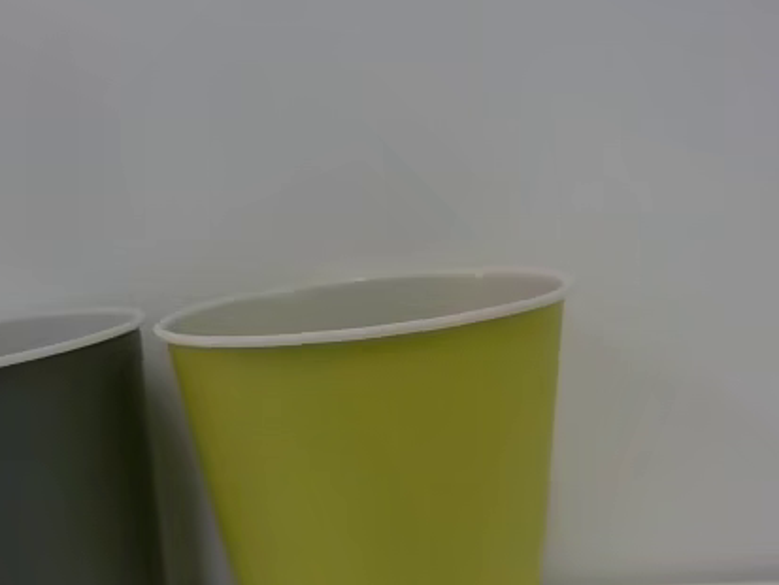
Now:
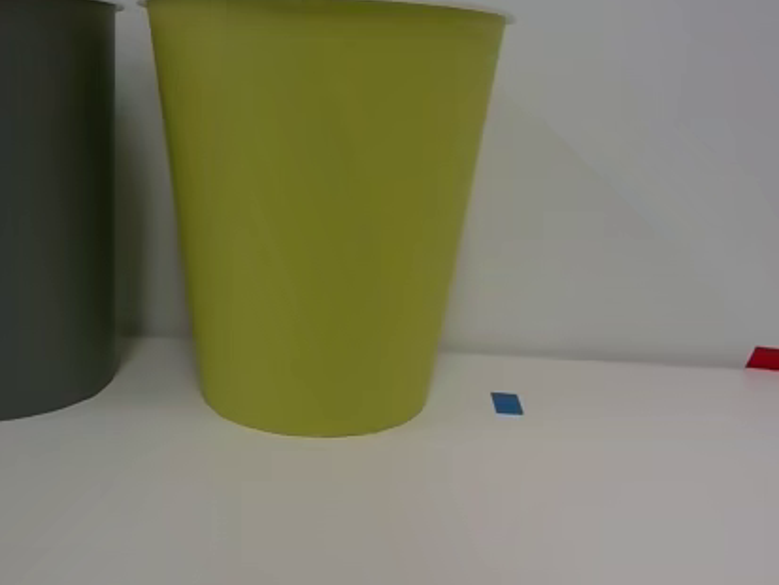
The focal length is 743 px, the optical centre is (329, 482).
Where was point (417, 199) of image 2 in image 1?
[485, 507]
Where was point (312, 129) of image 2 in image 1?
[352, 464]
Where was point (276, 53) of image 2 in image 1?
[301, 398]
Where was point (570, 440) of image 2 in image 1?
out of view
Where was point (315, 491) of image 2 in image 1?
out of view
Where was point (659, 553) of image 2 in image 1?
out of view
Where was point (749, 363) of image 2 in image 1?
out of view
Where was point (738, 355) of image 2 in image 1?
out of view
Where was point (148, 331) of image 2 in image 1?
out of view
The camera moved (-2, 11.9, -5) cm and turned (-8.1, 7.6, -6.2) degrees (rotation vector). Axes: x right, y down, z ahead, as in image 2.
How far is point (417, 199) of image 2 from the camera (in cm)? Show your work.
In image 1: (485, 507)
Lens distortion: small
With the camera's turn undone = (485, 507) rotated by (8.1, -7.6, 6.2) degrees = (387, 413)
Shift in y = 413 − 199 = 214 px
Pixels from centre = 413 − 482 = -69 px
Depth = (focal length × move down − pixels from centre × move ahead) / shift = (743 × 11.9 − (-69) × (-5)) / 214 = (8841.7 − 345) / 214 = 8496.7 / 214 = 39.7 cm
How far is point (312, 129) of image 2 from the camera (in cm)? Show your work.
In image 1: (352, 464)
Lens distortion: small
With the camera's turn undone = (352, 464) rotated by (8.1, -7.6, 6.2) degrees = (260, 355)
Shift in y = 355 − 129 = 226 px
Pixels from centre = 355 − 482 = -127 px
Depth = (focal length × move down − pixels from centre × move ahead) / shift = (743 × 11.9 − (-127) × (-5)) / 226 = (8841.7 − 635) / 226 = 8206.7 / 226 = 36.3 cm
